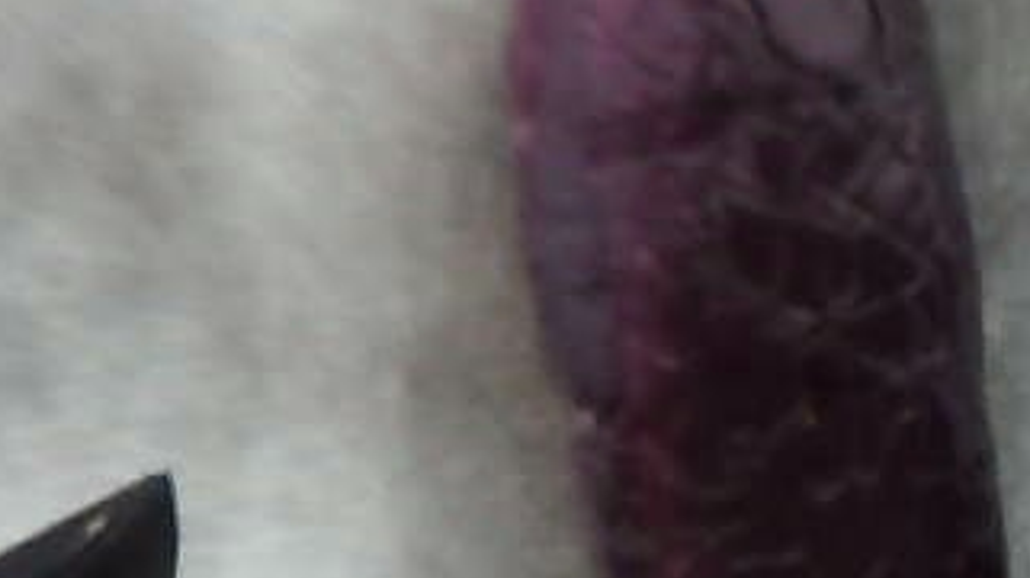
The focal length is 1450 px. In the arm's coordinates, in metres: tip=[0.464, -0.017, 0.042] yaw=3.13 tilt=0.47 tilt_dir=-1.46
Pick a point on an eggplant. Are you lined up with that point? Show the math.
Eggplant: at (778, 415)
Going straight down, the gripper lands at: (671, 516)
Error right in the picture ≈ 0.010 m
Error up in the picture ≈ 0.009 m
Picture right, in the arm's axes = (cos(yaw), sin(yaw)) = (cos(3.13), sin(3.13)) = (-1.000, 0.012)
Picture up, in the arm's axes = (-sin(yaw), cos(yaw)) = (-0.012, -1.000)
Move = error right × picture right + error up × picture up = 0.010 × (-1.000, 0.012) + 0.009 × (-0.012, -1.000) = (-0.010, -0.009) m
Goal = tip + move = (0.464, -0.017) + (-0.010, -0.009) = (0.454, -0.026) m
Distance to move = √((-0.010)² + (-0.009)²) = 0.013 m
Lined up (within 0.02 m)? 0.013 < 0.02, so yes
